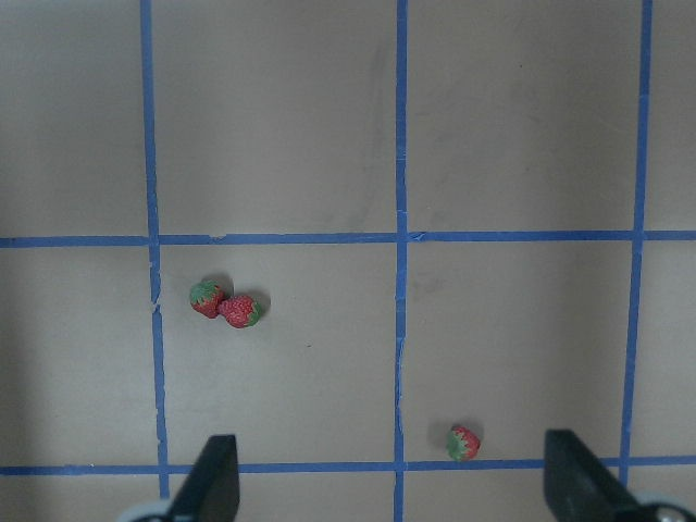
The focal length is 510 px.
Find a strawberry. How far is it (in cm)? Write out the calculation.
Pixel: (207, 294)
Opposite edges: (201, 313), (211, 281)
Apparent size = sqrt((211 - 201)**2 + (313 - 281)**2) = 34 px
True size ~ 3.1 cm
Depth = focal length * true size / apparent size = 510 * 3.1 / 34 = 46.5 cm
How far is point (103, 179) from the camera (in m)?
0.49
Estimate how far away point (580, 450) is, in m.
0.13
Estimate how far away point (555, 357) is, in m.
0.51
